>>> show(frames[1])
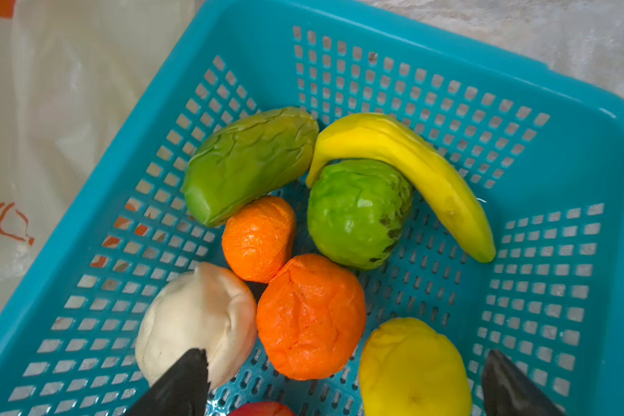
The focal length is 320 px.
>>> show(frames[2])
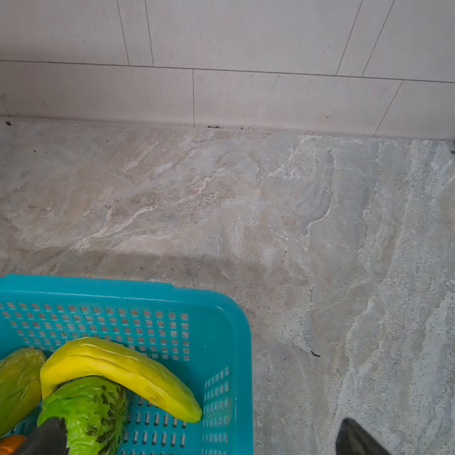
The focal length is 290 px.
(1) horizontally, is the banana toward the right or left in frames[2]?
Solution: left
